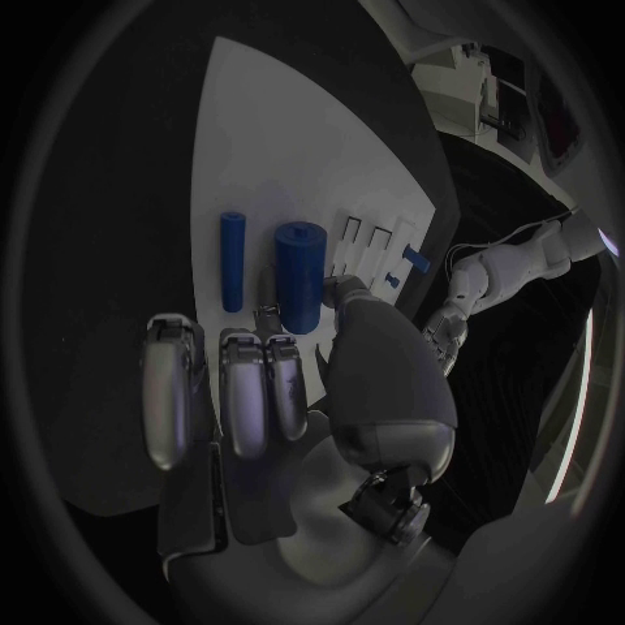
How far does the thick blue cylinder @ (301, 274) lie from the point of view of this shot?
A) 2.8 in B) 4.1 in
B
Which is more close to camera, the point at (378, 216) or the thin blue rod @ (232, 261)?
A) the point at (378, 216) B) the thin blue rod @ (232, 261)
B
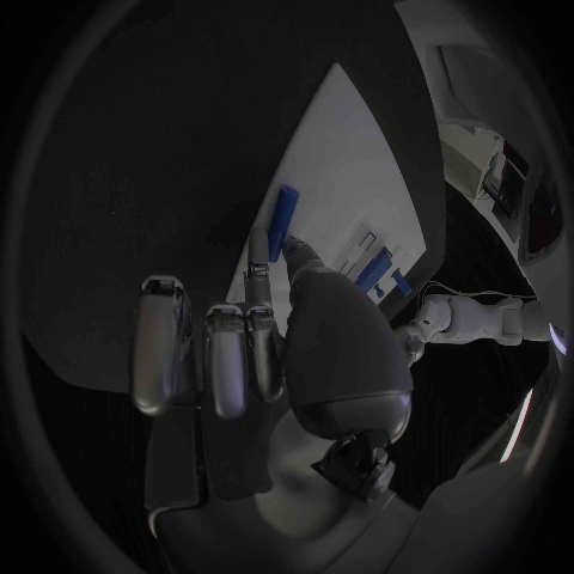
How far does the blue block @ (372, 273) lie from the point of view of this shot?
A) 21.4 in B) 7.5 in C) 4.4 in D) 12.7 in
B
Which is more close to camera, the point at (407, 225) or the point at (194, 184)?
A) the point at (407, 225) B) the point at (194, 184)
B
